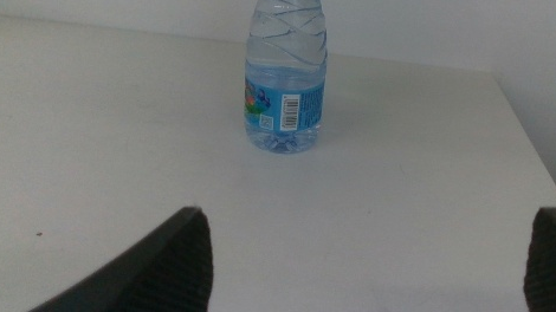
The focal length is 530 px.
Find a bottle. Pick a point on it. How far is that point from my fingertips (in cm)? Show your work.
Where the fingertips would meet: at (370, 246), depth ≈ 11.9 cm
Bottle: at (286, 45), depth ≈ 41.5 cm
Forward = object depth - fingertip depth = 41.5 - 11.9 = 29.6 cm
Right of the fingertips ≈ -4.7 cm
Down from the fingertips ≈ -7.6 cm
Straight-line distance = sqrt(forward^2 + right^2 + down^2) = sqrt(29.6^2 + (-4.7)^2 + (-7.6)^2) = 30.9 cm
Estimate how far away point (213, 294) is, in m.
0.311
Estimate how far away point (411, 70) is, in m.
0.661
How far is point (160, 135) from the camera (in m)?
0.456
